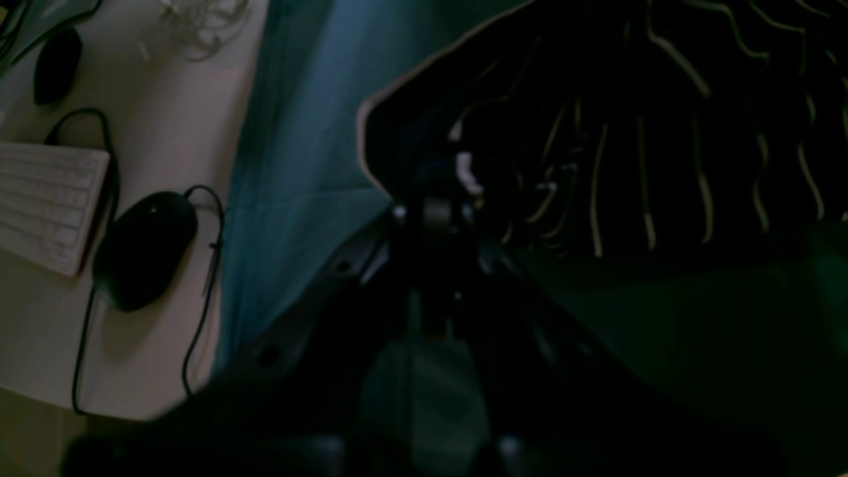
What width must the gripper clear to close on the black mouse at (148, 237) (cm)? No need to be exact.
Looks like 6 centimetres.

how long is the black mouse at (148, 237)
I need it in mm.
About 106 millimetres, I think.

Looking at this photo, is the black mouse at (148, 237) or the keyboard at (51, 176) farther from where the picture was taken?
The keyboard.

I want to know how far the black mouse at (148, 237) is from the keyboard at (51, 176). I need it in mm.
They're about 183 millimetres apart.

